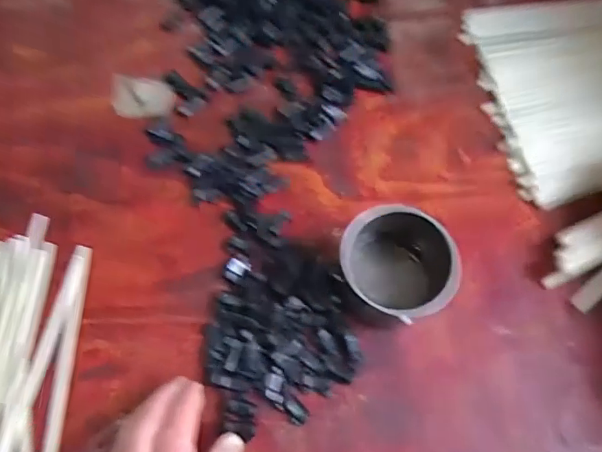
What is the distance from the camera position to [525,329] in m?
0.407

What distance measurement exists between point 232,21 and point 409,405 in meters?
0.389

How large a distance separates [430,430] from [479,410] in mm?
39

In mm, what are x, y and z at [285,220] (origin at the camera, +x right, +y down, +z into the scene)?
(-14, -5, 435)

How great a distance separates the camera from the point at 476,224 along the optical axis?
44.8 centimetres

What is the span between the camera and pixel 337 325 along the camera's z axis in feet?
1.309

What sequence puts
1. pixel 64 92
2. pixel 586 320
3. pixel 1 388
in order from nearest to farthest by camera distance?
pixel 1 388
pixel 586 320
pixel 64 92

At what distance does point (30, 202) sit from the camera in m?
0.434

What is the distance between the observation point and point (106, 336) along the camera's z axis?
1.277 ft

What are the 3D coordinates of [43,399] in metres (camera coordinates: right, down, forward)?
(-0.186, 0.125, 0.367)

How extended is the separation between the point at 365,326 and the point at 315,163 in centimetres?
15.0

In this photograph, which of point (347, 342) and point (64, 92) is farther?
point (64, 92)

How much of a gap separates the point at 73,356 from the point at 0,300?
2.90 inches

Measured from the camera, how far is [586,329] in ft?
1.344

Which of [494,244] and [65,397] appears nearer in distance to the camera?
[65,397]

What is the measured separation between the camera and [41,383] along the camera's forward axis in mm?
371

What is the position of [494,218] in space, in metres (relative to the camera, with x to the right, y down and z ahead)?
(0.165, -0.007, 0.450)

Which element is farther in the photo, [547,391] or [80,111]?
[80,111]

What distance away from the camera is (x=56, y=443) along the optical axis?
358mm

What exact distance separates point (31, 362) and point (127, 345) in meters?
0.070

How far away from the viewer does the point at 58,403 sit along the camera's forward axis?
0.368 meters

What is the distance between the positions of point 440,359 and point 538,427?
0.079 metres

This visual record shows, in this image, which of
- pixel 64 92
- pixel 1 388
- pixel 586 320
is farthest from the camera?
pixel 64 92
